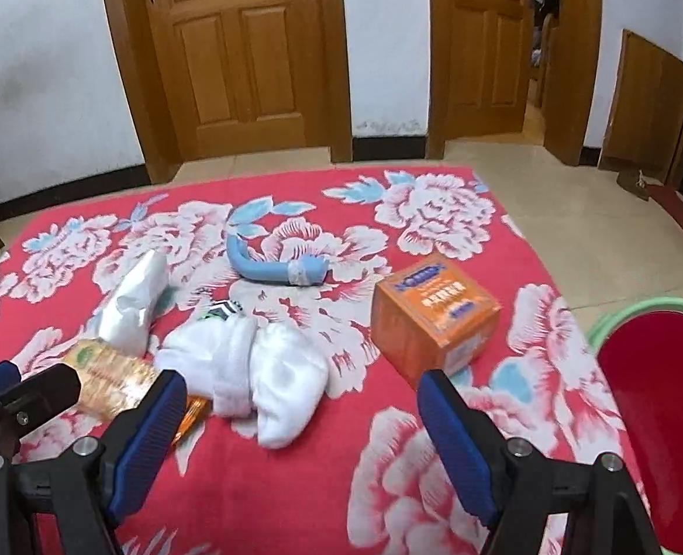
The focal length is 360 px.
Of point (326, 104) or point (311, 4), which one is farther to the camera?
point (326, 104)

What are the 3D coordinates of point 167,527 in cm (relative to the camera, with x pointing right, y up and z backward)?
(-7.4, -11.3, -11.8)

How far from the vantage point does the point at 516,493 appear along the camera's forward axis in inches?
2.35

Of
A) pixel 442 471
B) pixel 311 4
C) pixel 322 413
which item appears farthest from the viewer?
pixel 311 4

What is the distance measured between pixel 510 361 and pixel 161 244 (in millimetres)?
275

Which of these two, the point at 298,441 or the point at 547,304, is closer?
the point at 298,441

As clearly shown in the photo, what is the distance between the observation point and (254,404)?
0.487 feet

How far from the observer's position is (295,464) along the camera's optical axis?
5.79 inches

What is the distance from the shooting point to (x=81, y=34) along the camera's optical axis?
95.9 cm

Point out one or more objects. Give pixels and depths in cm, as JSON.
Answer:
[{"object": "white socks", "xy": [264, 371], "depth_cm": 14.5}]

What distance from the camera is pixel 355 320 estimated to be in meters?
0.212

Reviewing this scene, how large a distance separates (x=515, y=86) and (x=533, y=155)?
1.461 ft

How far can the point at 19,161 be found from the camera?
1268 millimetres

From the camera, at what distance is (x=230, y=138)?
5.363 ft

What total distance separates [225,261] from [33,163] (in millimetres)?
1946

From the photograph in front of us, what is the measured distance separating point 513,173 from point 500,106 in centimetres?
55.0

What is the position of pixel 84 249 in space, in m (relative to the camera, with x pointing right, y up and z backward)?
(-0.241, 0.027, -0.276)

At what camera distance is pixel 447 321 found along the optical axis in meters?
0.151
